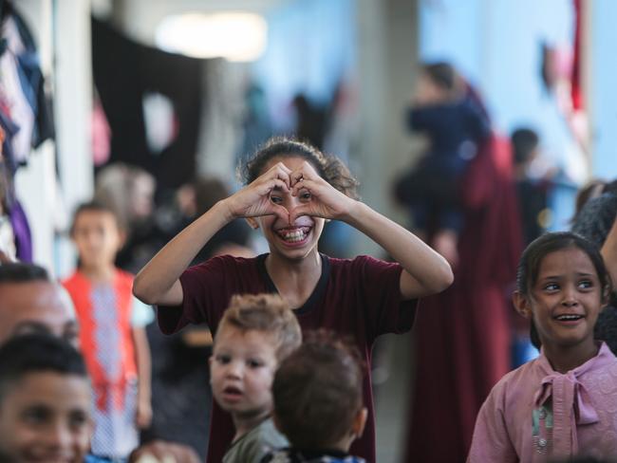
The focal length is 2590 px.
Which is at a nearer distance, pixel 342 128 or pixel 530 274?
pixel 530 274

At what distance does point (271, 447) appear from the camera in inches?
234

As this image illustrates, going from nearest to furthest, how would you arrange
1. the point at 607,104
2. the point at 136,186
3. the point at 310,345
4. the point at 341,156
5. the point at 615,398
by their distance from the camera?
the point at 310,345 < the point at 615,398 < the point at 607,104 < the point at 136,186 < the point at 341,156

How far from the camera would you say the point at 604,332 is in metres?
7.51

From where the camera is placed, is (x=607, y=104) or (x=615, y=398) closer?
(x=615, y=398)

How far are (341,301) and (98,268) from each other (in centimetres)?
501

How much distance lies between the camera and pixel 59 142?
13380 mm

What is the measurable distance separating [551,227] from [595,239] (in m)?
7.10

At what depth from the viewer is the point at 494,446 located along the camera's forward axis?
22.6 feet

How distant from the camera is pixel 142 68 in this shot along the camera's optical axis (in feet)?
50.2

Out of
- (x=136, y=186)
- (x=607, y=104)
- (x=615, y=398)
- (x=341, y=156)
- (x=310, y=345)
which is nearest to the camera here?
(x=310, y=345)

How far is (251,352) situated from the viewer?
620 centimetres

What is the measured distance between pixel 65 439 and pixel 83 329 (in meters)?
6.60

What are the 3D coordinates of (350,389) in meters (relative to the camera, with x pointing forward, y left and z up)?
(5.58, -0.09, -0.34)

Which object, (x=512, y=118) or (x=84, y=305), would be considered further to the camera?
(x=512, y=118)

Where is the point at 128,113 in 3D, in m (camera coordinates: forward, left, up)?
(15.23, 1.06, 0.70)

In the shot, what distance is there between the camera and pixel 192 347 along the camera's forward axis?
40.3 ft

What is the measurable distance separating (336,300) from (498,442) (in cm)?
58

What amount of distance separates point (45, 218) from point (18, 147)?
2137 mm

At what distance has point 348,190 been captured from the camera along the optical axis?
7267mm

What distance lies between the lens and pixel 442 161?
50.7 ft

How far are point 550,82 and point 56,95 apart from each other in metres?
2.95

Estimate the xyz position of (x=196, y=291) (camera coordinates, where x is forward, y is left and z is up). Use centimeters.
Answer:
(684, 30, -16)
